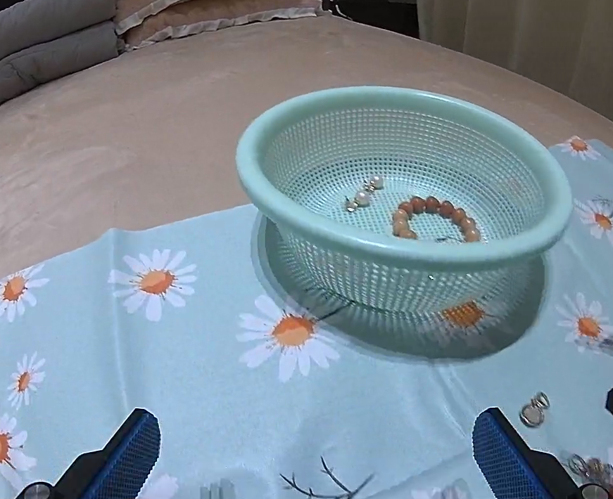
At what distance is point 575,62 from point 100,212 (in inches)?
53.50

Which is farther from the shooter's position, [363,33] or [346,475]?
[363,33]

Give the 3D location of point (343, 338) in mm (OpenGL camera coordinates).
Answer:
(20, -48, -210)

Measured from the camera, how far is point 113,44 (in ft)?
3.253

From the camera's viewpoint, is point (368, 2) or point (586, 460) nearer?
point (586, 460)

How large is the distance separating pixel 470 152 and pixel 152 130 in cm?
35.8

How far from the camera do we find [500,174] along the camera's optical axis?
0.890 feet

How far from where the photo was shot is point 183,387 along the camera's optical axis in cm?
18.7

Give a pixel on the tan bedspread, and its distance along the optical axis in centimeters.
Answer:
(92, 143), 43.5 centimeters

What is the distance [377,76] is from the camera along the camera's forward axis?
56.8 centimetres

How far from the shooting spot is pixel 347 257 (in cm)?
18.0

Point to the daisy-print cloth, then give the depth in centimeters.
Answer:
[201,396], 18.4 centimeters

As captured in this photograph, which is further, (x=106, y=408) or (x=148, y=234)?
(x=148, y=234)

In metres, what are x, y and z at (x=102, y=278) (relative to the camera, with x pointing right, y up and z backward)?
(-0.139, -0.016, -0.239)

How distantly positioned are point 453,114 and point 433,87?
0.290 metres

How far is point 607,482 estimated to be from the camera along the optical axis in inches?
5.12

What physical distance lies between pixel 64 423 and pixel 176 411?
70 mm

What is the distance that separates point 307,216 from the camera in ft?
0.568

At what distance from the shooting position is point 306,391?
0.187m
